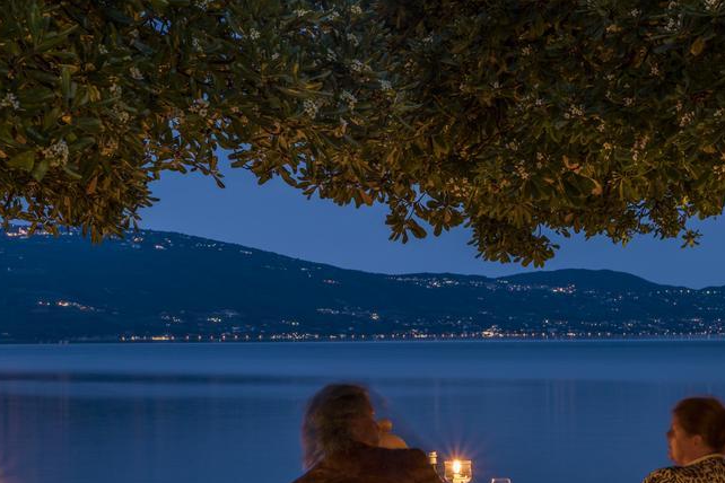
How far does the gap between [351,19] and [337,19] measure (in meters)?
0.18

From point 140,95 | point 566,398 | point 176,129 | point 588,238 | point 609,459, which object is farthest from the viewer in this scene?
point 566,398

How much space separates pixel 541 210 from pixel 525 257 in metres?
0.75

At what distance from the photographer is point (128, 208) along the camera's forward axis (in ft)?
19.1

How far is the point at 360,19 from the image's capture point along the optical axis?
4442 millimetres

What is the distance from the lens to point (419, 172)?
211 inches

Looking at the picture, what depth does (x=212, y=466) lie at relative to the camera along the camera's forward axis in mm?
31362

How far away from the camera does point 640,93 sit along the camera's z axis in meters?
4.39

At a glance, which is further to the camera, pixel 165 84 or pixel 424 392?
pixel 424 392

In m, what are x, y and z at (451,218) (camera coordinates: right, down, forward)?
(0.42, -0.11, 6.40)

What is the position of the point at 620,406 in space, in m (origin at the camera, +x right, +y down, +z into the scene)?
(9.09, 5.84, 47.47)

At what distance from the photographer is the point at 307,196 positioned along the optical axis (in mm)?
5852

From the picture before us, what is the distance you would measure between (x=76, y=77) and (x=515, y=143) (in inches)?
90.1

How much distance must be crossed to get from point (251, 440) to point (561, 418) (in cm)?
1151

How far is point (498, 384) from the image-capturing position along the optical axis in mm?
63609

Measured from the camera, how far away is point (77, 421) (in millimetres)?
43247

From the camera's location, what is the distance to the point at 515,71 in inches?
190

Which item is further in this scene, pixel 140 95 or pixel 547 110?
pixel 547 110

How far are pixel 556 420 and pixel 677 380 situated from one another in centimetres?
2373

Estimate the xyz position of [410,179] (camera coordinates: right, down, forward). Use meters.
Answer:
(0.20, -0.25, 5.58)

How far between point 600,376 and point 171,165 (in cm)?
6523

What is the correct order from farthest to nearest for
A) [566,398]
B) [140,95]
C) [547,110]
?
1. [566,398]
2. [547,110]
3. [140,95]

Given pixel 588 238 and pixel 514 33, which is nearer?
pixel 514 33
